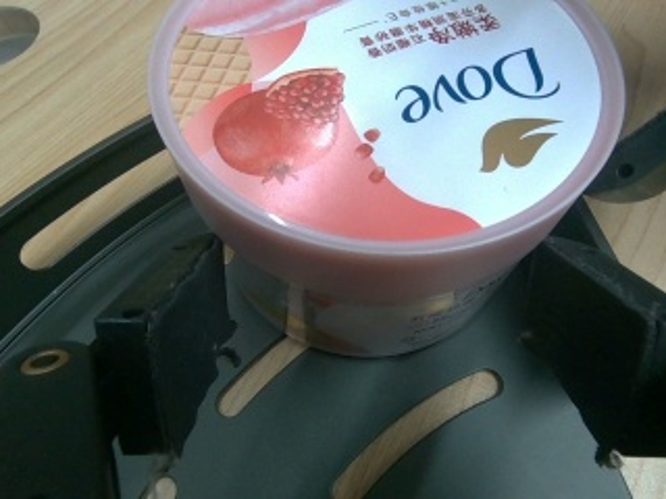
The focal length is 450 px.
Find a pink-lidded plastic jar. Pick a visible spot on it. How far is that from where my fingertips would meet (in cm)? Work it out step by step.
Where the fingertips would meet: at (373, 279), depth ≈ 11.4 cm
Pink-lidded plastic jar: at (388, 129), depth ≈ 8.5 cm
Ahead = object depth - fingertip depth = 8.5 - 11.4 = -2.9 cm
Right of the fingertips ≈ 0.0 cm
Down from the fingertips ≈ -3.0 cm
Straight-line distance = sqrt(ahead^2 + right^2 + down^2) = sqrt((-2.9)^2 + 0.0^2 + (-3.0)^2) = 4.2 cm
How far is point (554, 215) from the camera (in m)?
0.079
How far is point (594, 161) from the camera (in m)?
0.083
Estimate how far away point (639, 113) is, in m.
0.184
